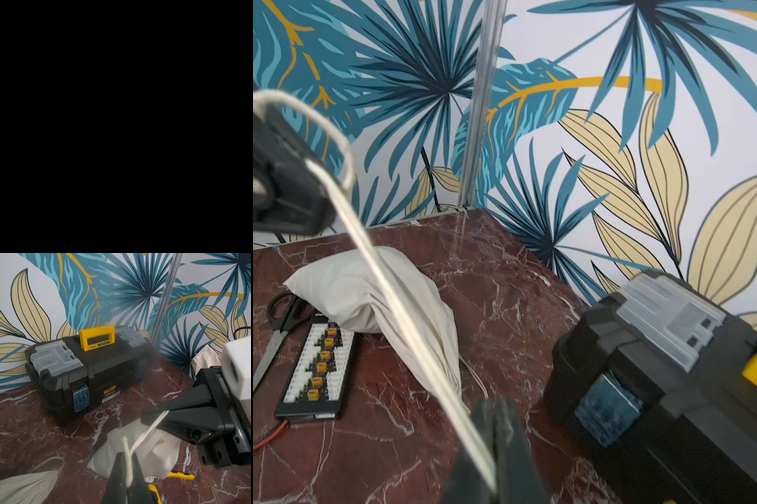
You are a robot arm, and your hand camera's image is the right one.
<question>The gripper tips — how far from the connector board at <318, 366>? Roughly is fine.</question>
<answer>~14 in</answer>
